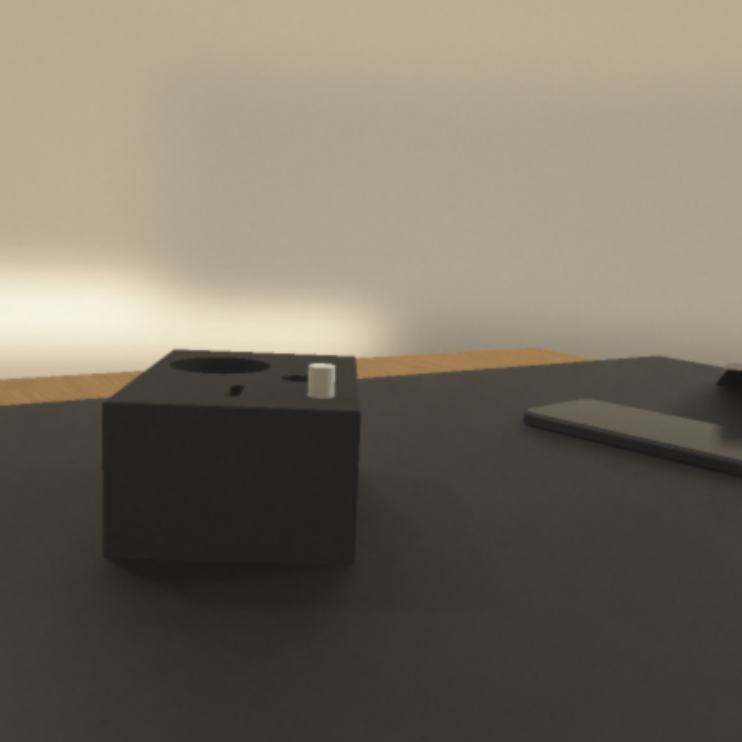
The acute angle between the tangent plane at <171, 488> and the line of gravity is 0°.
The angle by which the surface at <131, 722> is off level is 0°.
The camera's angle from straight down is 80°.
